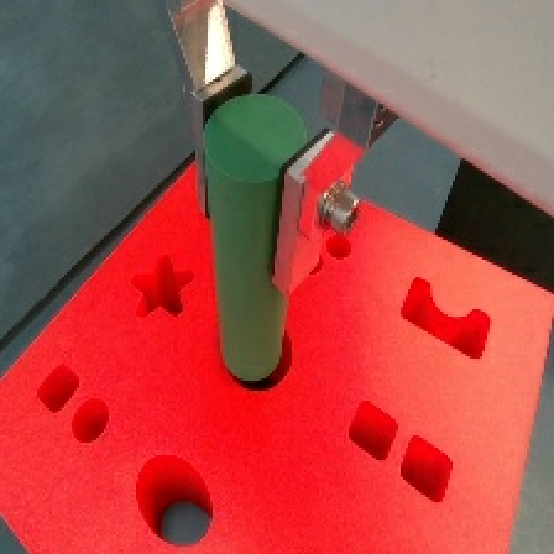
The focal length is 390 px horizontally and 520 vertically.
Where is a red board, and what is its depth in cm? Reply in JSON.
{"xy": [97, 340], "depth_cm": 21.3}
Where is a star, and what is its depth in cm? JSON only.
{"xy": [164, 290], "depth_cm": 24.9}
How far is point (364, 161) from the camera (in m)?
0.351
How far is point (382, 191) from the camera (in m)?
0.331
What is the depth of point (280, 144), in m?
0.119
